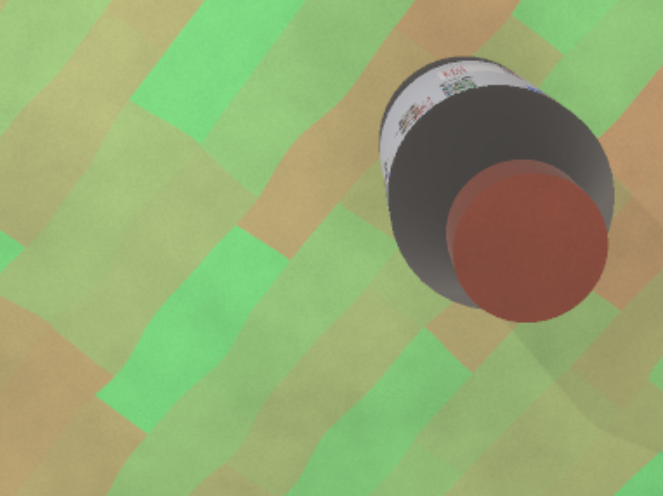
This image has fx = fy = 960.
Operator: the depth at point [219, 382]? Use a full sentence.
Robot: From the viewpoint of this photo, point [219, 382] is 0.317 m away.
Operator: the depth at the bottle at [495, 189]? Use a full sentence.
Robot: From the viewpoint of this photo, the bottle at [495, 189] is 0.179 m away.
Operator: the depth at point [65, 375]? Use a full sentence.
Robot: From the viewpoint of this photo, point [65, 375] is 0.317 m away.
